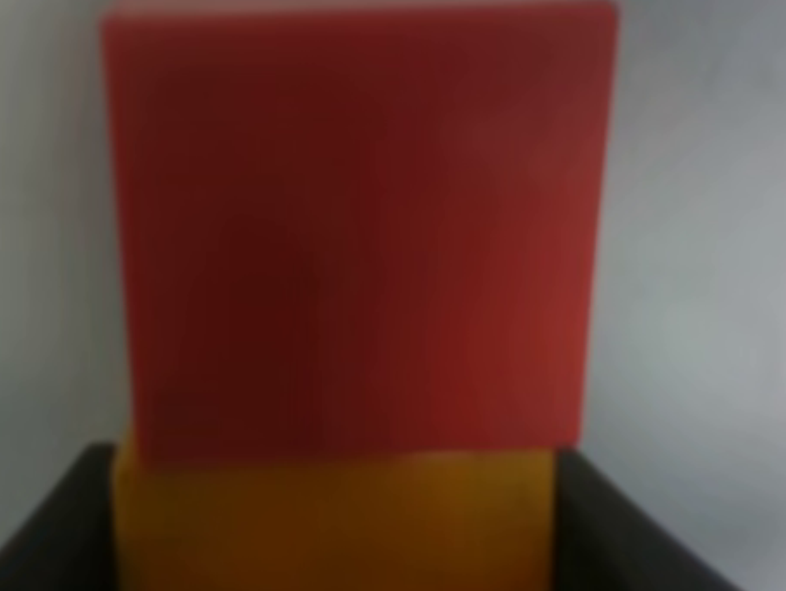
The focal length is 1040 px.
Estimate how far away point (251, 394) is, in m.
0.095
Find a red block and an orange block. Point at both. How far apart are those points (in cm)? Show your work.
Red block: pixel (355, 200), depth ~ 8.9 cm
Orange block: pixel (328, 519), depth ~ 10.1 cm
Difference across the image ~ 3.0 cm
Depth difference = 10.1 - 8.9 = 1.2 cm
Total distance = sqrt(difference across the image**2 + depth difference**2) = sqrt(3.0**2 + 1.2**2) = 3.2 cm
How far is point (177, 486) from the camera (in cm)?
10.0
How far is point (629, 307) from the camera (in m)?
0.134
